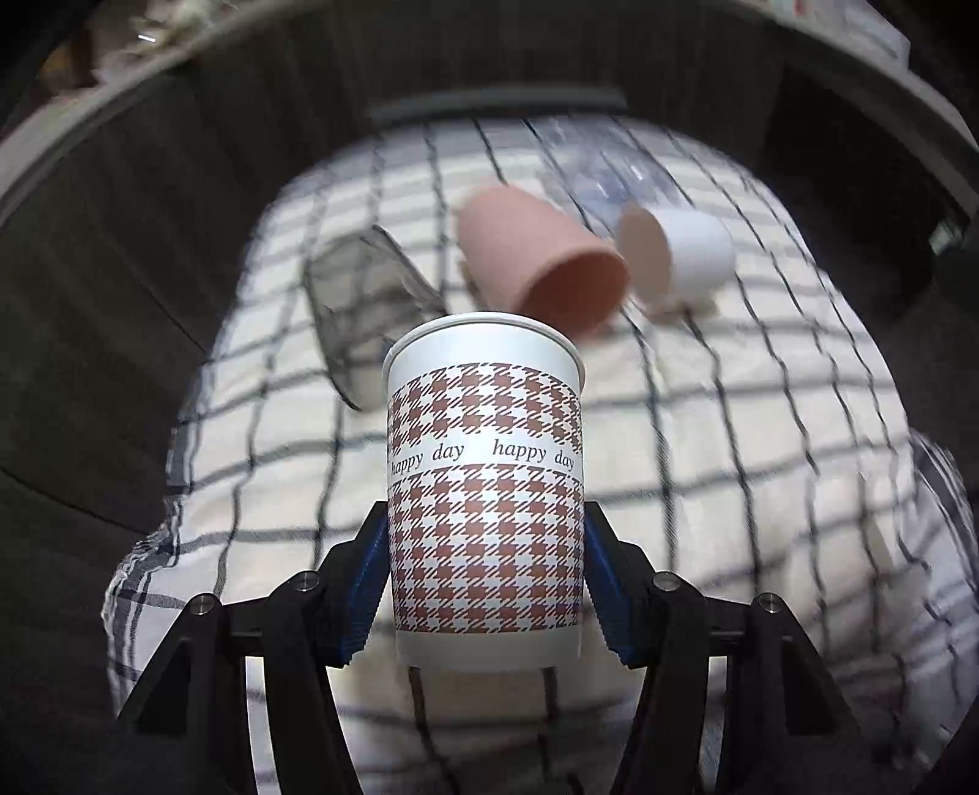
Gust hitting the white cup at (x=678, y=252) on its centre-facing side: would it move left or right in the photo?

right

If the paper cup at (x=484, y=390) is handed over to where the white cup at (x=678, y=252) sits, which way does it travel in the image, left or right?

right

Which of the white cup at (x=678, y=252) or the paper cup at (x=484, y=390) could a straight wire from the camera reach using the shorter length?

the paper cup

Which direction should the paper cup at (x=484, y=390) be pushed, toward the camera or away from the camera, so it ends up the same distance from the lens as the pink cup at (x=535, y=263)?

away from the camera

